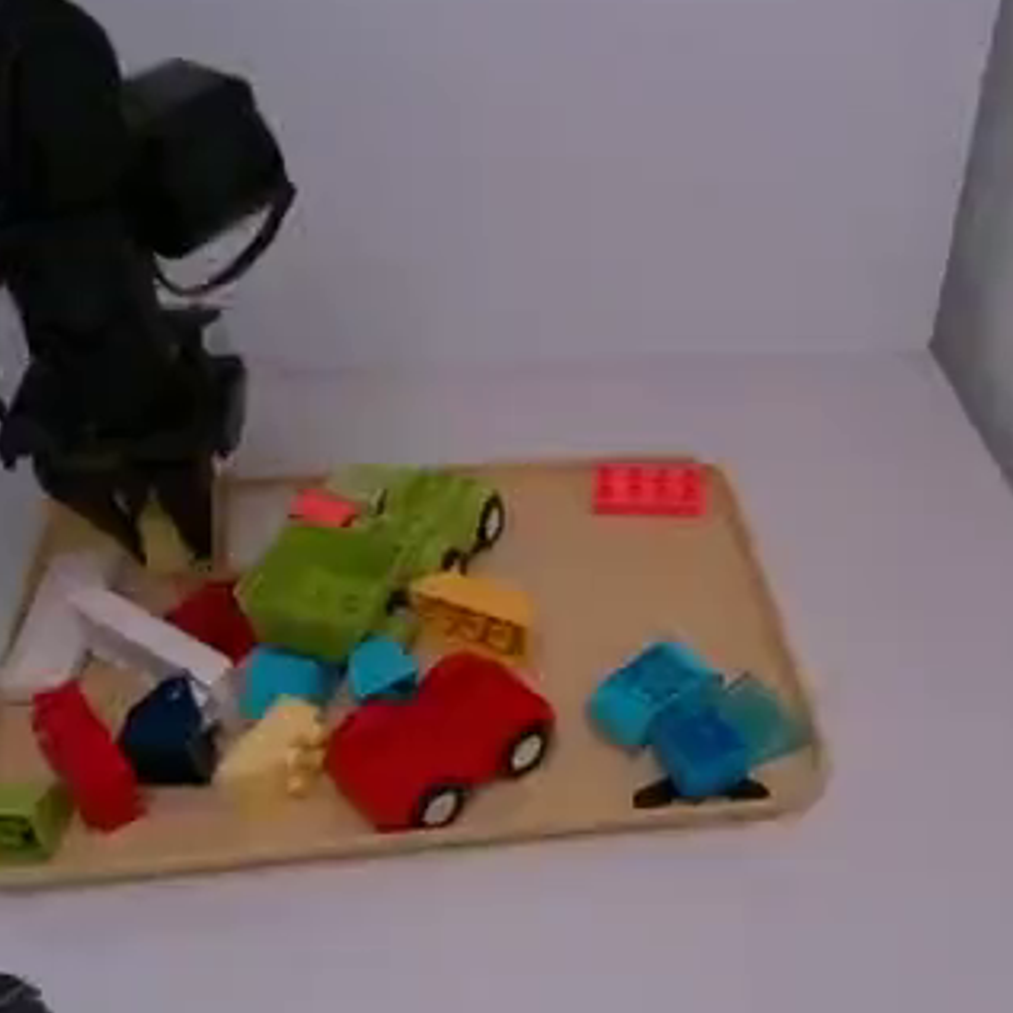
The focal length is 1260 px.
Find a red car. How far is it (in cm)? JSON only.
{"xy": [410, 758], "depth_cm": 53.4}
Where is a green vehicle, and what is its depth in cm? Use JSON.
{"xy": [317, 589], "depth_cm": 59.9}
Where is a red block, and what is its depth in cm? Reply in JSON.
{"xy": [84, 758], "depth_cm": 51.9}
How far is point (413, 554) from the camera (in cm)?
63.3
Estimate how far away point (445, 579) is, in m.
0.619
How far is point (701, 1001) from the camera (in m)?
0.488
